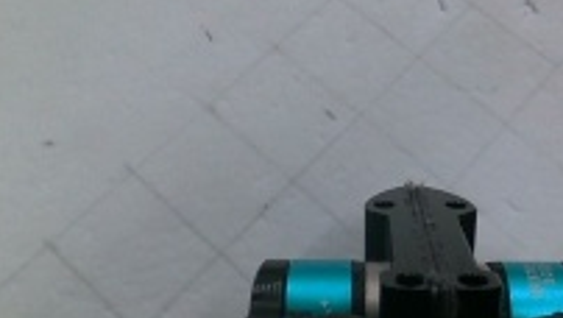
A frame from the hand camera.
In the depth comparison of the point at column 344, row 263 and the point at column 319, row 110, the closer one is the point at column 344, row 263.
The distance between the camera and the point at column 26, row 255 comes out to 113mm.
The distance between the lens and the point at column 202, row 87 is 127mm.
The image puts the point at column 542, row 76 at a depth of 126mm.
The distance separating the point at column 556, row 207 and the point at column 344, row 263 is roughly 54mm.
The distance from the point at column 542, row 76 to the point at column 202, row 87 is 72mm.
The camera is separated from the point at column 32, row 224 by 116mm.
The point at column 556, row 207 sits 113mm from the camera.
